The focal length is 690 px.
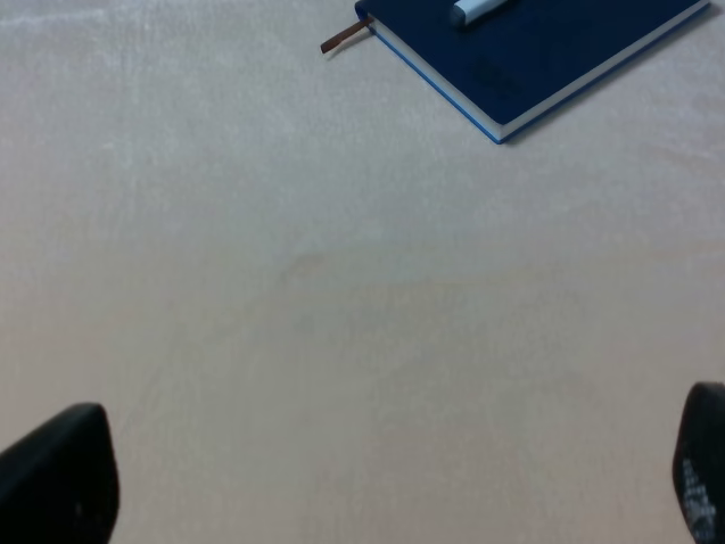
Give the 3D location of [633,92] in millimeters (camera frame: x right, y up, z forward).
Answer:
(177, 117, 457)

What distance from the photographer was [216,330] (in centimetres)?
37.1

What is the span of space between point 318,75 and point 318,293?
0.544 feet

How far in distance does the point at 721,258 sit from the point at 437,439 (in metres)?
0.194

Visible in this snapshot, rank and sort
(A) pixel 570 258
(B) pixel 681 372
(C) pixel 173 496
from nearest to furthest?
(C) pixel 173 496
(B) pixel 681 372
(A) pixel 570 258

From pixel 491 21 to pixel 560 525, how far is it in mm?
325

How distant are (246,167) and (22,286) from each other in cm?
14.3

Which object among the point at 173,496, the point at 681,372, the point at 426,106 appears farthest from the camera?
the point at 426,106

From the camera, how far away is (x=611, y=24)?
0.473 m

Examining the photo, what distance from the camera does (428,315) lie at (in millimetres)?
375

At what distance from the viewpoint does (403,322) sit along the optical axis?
0.373m

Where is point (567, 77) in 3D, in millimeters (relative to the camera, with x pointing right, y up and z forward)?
(132, 125, 448)

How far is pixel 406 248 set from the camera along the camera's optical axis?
15.63 inches

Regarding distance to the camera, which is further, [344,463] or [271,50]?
[271,50]

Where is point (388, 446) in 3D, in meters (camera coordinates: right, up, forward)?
(0.013, -0.086, 0.340)

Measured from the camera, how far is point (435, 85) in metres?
0.457

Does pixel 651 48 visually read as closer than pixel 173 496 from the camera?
No

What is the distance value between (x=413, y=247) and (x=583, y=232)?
9.9cm

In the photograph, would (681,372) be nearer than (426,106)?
Yes

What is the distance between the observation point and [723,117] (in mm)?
446

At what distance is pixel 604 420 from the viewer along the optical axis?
346 millimetres

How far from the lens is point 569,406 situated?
35.0 cm

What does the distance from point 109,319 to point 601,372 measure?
0.856ft
